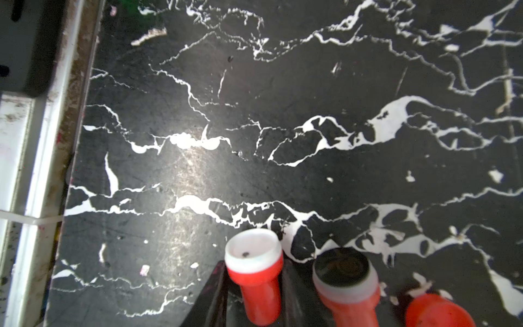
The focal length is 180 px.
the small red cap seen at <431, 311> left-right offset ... Right: 0.085 m.
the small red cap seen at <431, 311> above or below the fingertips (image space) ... Below.
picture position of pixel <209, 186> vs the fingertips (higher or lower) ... Higher.
